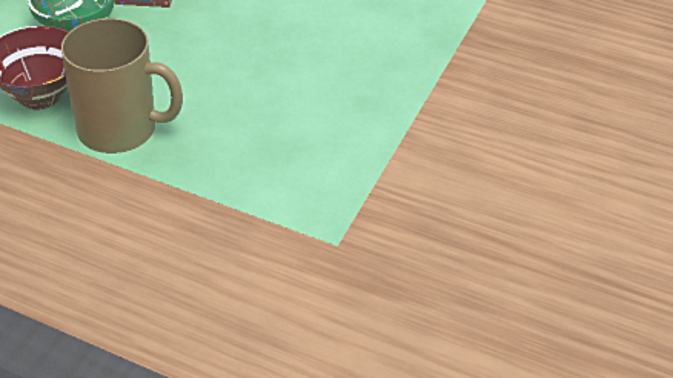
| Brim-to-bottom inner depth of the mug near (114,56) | 85 millimetres |
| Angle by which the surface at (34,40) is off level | 65 degrees |
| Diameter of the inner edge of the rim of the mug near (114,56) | 68 millimetres |
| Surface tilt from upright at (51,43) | 26 degrees |
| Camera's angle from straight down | 45 degrees |
